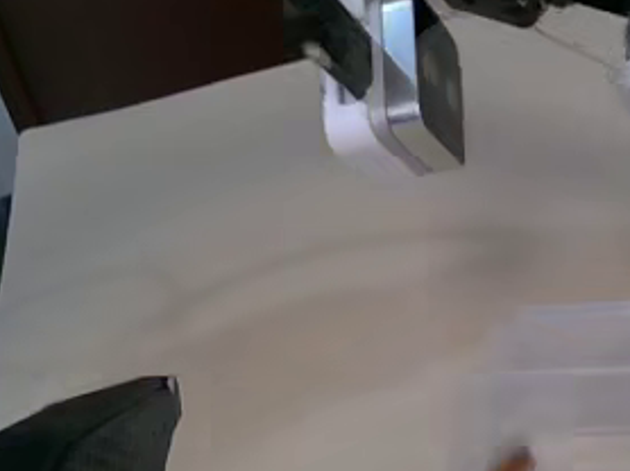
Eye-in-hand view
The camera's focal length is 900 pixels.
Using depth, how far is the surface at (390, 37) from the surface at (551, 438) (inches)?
5.6
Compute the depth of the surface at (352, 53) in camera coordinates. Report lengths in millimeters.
225
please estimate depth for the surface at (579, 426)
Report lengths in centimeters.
28.6
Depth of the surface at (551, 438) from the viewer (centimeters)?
28.4
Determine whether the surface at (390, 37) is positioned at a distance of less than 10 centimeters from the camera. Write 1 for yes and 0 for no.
0
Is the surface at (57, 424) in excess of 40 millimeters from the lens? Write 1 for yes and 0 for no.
1
